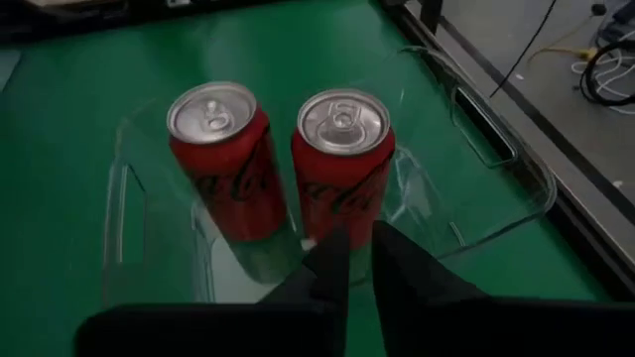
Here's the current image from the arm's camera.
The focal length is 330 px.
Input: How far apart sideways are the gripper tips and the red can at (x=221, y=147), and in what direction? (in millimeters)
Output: left: 67mm
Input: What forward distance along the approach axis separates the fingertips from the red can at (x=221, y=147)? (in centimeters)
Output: roughly 8.5cm
